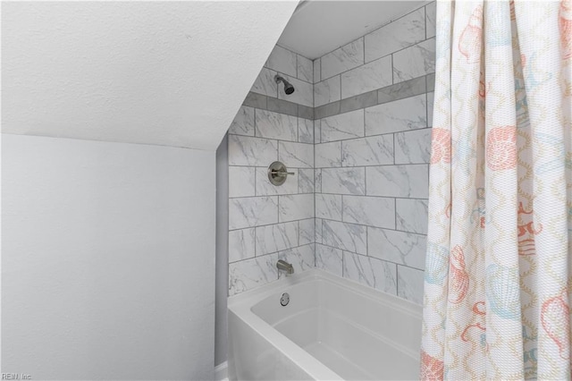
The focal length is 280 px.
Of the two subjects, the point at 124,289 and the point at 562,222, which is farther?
the point at 124,289

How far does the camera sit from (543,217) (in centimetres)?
63

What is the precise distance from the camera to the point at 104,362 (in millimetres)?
1187

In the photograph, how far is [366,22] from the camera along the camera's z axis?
5.56 feet

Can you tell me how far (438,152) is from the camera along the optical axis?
80 centimetres

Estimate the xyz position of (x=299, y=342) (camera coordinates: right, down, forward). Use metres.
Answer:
(0.09, 1.04, 1.89)

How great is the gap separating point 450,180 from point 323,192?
1316 millimetres

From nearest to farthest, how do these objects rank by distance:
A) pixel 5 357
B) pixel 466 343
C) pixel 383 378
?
pixel 466 343, pixel 5 357, pixel 383 378

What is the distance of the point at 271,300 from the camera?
1793mm

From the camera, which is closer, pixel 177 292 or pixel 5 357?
pixel 5 357

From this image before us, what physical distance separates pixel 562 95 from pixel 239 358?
5.80ft

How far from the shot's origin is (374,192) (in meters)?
1.77

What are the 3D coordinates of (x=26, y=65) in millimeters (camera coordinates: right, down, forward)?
(-809, -388, 863)

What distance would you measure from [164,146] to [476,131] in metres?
1.24

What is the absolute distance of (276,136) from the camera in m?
1.89

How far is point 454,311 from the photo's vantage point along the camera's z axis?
0.74 meters

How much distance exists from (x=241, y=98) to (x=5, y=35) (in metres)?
0.76

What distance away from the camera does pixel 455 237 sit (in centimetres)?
75

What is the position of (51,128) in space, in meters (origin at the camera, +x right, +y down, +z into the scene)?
(-0.89, -0.23, 1.04)

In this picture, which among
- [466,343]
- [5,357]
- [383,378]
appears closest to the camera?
[466,343]

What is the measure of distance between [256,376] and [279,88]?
5.70ft

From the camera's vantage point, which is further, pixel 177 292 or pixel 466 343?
pixel 177 292

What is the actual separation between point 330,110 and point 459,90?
1305mm
